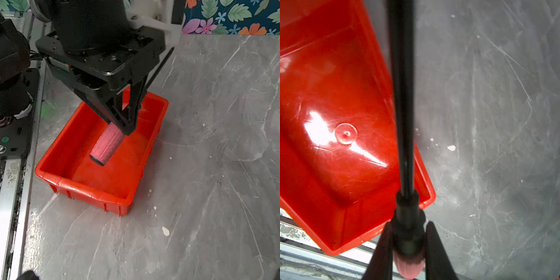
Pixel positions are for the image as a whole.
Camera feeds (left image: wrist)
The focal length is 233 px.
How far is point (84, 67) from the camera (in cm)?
18.6
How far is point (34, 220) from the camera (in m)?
0.338
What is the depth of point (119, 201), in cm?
30.0
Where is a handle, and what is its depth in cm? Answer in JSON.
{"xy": [107, 144], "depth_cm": 26.3}
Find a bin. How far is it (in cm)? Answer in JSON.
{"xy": [93, 177], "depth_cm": 38.1}
